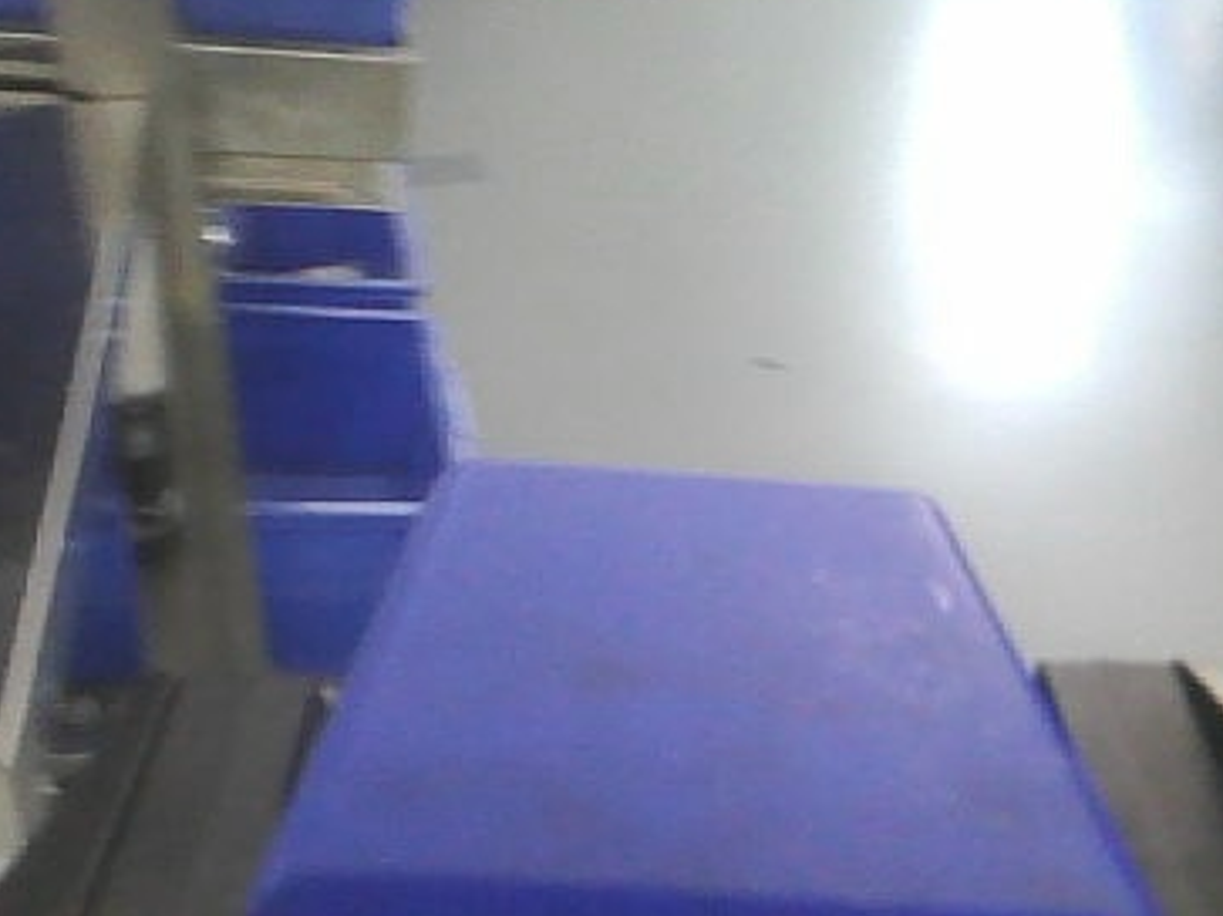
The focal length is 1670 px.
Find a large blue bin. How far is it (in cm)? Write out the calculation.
Pixel: (695, 867)
Endpoints: (284, 826), (1110, 826)
Span in the image = 1110 - 284 = 826 px
Actual span: about 3.9 cm
Distance = focal length * actual span / span in the image = 1670 * 3.9 / 826 = 7.9 cm
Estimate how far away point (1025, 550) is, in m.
1.80
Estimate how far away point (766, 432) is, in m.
2.03
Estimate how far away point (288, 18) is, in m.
1.05
